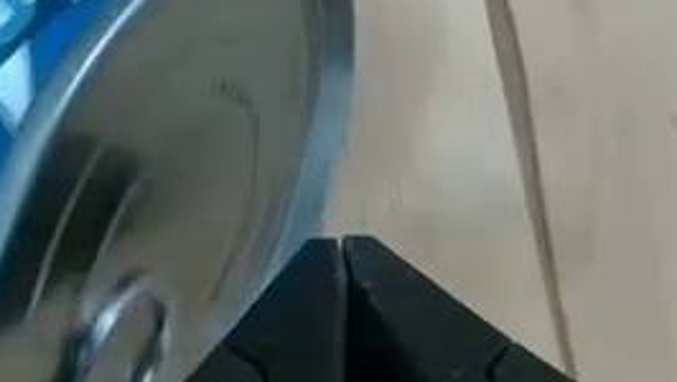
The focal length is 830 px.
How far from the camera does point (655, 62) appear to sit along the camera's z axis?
4.96 inches

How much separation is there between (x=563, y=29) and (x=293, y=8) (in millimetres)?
45

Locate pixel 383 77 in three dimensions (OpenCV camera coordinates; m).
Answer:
(0.007, -0.019, 0.136)

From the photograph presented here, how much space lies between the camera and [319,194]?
0.432 feet

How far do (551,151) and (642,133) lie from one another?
13 mm

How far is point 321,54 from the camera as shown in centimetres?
12.0

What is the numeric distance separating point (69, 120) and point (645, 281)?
95 mm

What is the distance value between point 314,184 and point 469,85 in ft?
0.10

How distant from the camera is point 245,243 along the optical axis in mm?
120

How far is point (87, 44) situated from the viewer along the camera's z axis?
0.202ft

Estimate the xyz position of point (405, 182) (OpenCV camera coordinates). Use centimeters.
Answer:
(1.1, -0.2, 13.5)

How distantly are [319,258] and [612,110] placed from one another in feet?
0.18

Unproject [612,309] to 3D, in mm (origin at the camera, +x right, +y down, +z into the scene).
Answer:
(41, 18, 129)

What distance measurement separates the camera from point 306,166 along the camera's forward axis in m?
0.13

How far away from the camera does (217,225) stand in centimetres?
11.4

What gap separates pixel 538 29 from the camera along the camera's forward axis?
0.425 ft

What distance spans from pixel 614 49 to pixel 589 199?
0.90 inches

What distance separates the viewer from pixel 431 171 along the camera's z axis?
134mm
